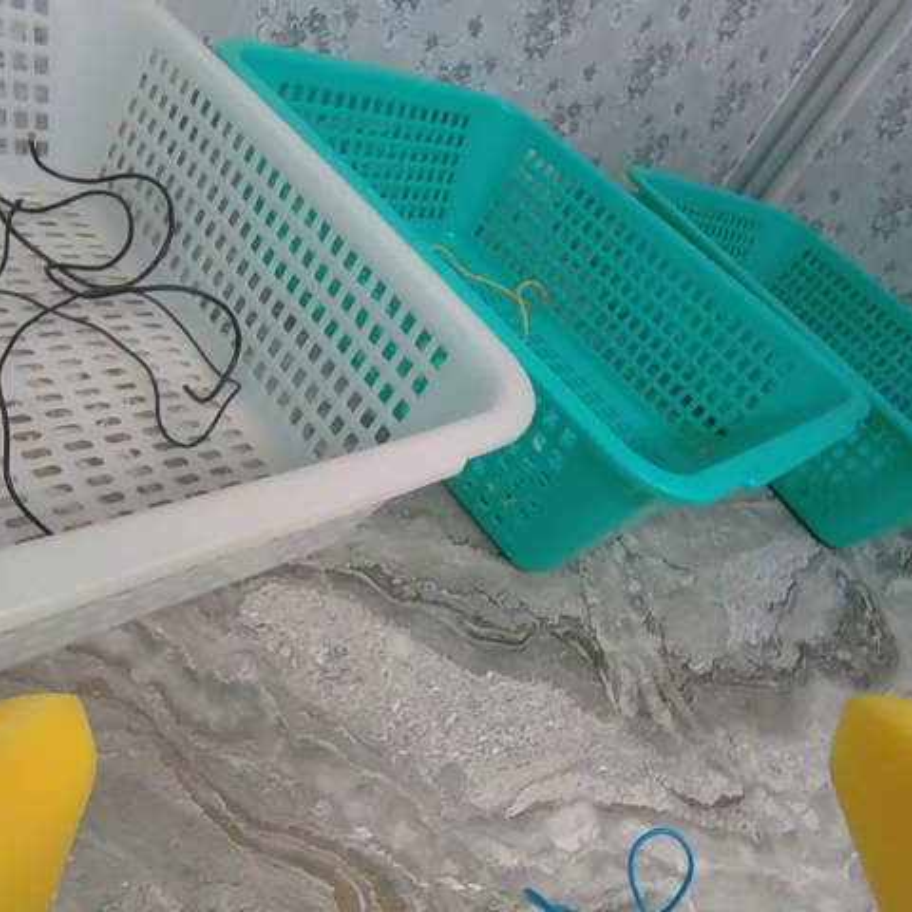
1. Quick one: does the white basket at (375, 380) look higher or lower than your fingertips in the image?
higher
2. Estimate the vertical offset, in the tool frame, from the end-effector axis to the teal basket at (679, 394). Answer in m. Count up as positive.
-0.104
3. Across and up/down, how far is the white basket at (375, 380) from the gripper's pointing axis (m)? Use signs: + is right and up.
(-0.035, -0.035)
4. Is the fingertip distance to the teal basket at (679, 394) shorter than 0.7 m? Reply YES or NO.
YES
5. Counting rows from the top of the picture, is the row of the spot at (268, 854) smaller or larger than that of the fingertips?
larger
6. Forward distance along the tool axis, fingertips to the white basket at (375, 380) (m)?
0.228
